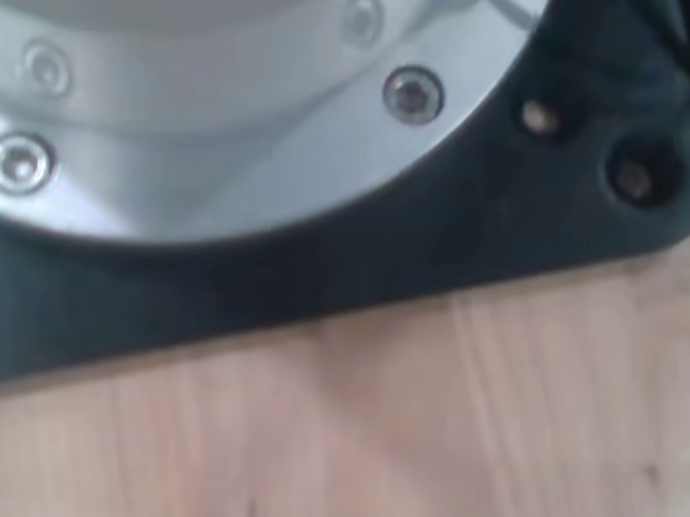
further back: pixel (44, 71) or pixel (385, 420) = pixel (385, 420)
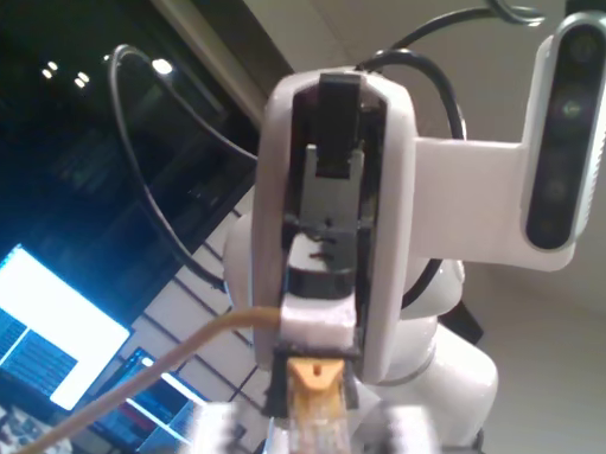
further back: pixel (372, 14) or pixel (236, 90) = pixel (236, 90)
